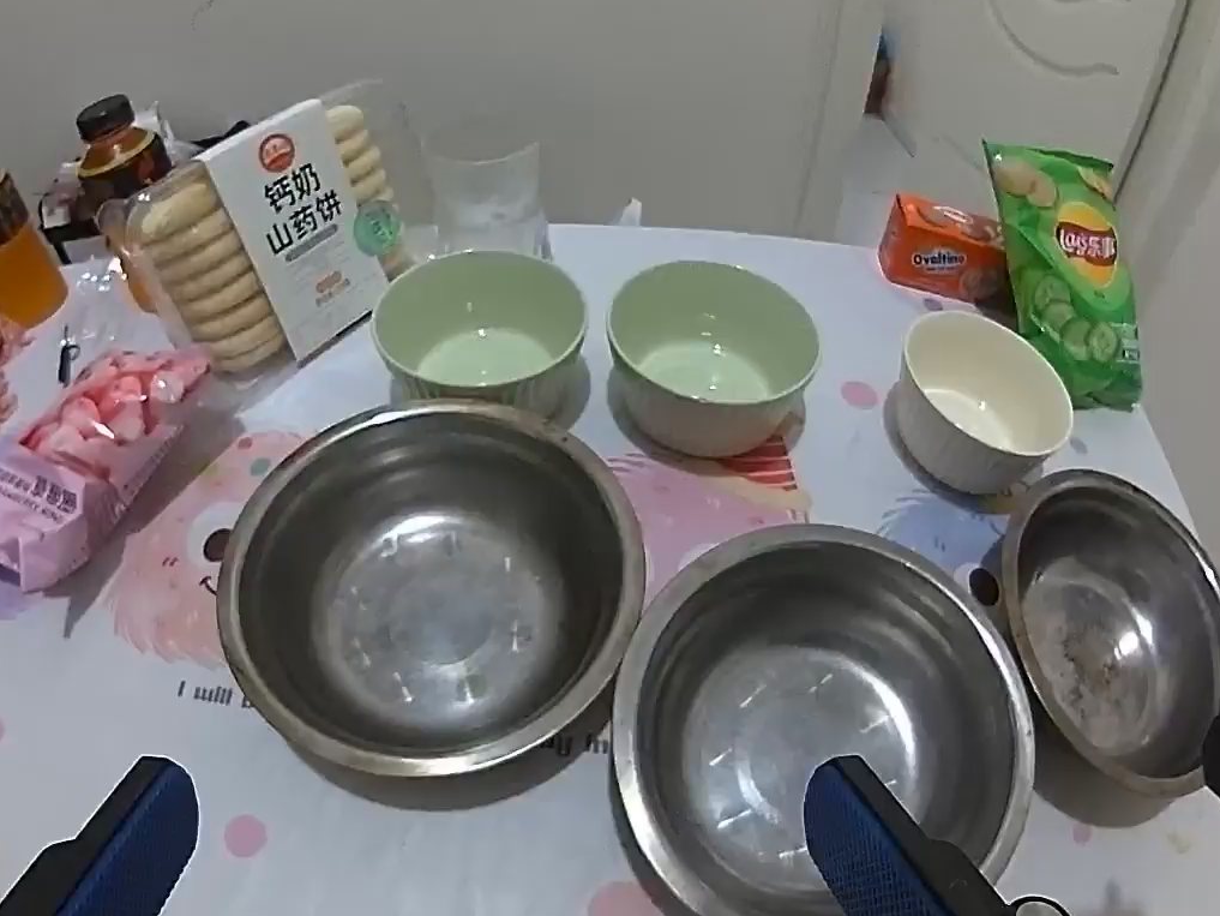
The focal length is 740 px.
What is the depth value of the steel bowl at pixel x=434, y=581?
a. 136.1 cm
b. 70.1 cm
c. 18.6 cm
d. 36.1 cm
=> d.
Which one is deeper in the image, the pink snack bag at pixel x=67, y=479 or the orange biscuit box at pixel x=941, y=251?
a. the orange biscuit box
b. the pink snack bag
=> a.
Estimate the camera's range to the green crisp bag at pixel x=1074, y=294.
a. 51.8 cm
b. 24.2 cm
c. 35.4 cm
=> c.
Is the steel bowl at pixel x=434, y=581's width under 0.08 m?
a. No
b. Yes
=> a.
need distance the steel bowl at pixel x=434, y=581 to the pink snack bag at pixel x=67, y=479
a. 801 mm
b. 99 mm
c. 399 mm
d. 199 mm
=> d.
